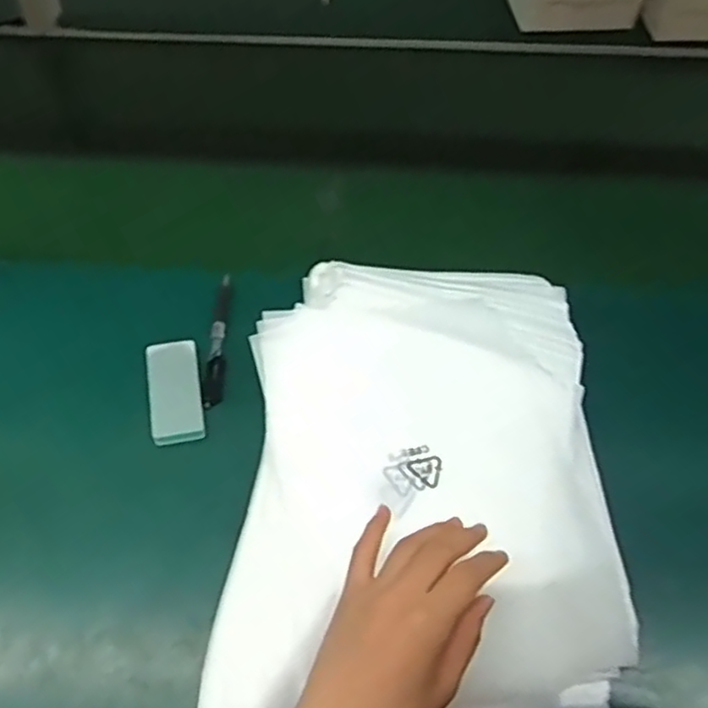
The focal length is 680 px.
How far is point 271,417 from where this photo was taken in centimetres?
51.2

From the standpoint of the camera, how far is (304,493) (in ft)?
1.56

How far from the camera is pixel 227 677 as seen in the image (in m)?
0.42

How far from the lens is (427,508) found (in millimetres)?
464

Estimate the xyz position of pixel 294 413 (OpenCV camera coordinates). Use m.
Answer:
(-0.045, 0.045, 0.510)

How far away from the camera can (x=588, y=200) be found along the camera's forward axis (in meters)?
0.87

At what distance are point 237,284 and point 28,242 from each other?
13.54 inches

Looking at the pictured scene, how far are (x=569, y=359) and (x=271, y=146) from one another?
15.32 inches

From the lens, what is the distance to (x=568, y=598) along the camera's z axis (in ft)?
1.45

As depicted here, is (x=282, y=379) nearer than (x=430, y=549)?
No

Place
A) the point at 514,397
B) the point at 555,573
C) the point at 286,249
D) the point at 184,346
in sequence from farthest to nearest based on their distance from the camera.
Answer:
the point at 286,249
the point at 184,346
the point at 514,397
the point at 555,573

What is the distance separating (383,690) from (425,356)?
10.68 inches

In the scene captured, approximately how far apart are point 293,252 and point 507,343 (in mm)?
321

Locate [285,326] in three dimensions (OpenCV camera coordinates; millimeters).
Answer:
(-55, -22, 539)

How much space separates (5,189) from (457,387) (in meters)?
0.62

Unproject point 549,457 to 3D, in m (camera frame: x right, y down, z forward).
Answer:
(0.140, 0.074, 0.492)

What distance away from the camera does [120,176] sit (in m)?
0.81

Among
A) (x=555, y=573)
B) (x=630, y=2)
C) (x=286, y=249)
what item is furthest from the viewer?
(x=630, y=2)

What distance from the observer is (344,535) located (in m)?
0.46

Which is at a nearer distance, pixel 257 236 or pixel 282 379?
pixel 282 379

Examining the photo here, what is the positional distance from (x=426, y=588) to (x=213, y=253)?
0.57 m

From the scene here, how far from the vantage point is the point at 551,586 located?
17.30 inches
